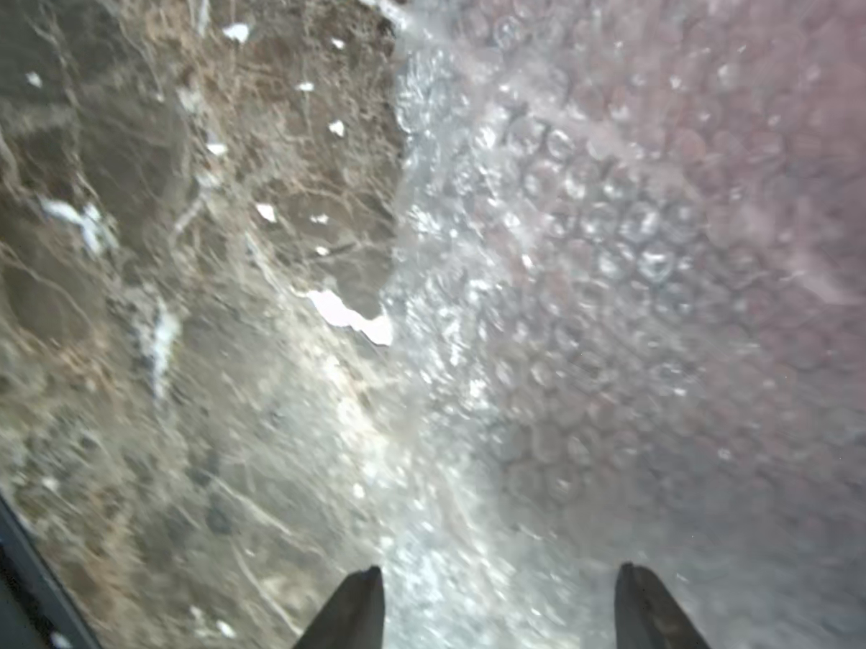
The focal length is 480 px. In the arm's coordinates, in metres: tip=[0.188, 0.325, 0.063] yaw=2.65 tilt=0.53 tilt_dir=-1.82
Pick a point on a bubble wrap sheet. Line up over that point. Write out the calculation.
Bubble wrap sheet: at (788, 293)
Where the gripper would land: (515, 513)
Error right in the picture ≈ 0.074 m
Error up in the picture ≈ 0.059 m
Picture right, in the arm's axes = (cos(yaw), sin(yaw)) = (cos(2.65), sin(2.65)) = (-0.882, 0.472)
Picture up, in the arm's axes = (-sin(yaw), cos(yaw)) = (-0.472, -0.882)
Move = error right × picture right + error up × picture up = 0.074 × (-0.882, 0.472) + 0.059 × (-0.472, -0.882) = (-0.093, -0.017) m
New position = tip + move = (0.188, 0.325) + (-0.093, -0.017) = (0.095, 0.308) m
Length of the move = √((-0.093)² + (-0.017)²) = 0.095 m
Lined up before moving (within 0.02 m)? 0.095 ≥ 0.02, so no
